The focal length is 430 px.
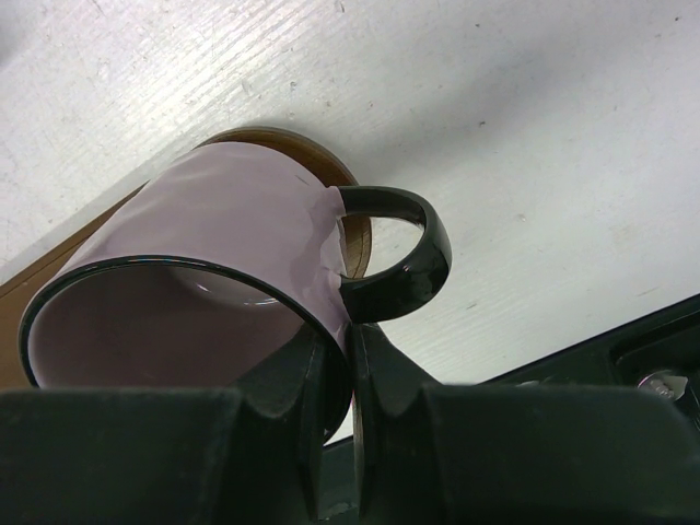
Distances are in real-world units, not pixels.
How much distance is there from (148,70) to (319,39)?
80mm

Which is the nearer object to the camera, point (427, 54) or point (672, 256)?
point (427, 54)

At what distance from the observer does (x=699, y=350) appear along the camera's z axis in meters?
0.238

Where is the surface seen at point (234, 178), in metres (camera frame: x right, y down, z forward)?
(-0.034, -0.025, 0.129)

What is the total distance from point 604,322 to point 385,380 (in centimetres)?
21.8

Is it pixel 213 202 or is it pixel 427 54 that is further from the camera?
pixel 427 54

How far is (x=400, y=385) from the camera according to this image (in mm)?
79

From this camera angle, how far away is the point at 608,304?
0.242 m

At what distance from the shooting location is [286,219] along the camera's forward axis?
0.120m

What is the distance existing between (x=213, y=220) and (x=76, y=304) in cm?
5.4

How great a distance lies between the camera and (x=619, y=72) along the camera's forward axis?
0.188m

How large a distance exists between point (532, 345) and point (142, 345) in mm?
212

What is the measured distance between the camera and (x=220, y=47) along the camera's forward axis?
0.620 ft

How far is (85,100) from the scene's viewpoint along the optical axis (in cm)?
20.1

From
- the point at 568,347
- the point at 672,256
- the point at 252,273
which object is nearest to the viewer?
the point at 252,273

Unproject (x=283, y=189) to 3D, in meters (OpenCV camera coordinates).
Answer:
(-0.020, -0.022, 0.135)

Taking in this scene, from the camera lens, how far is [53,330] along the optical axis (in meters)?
0.117
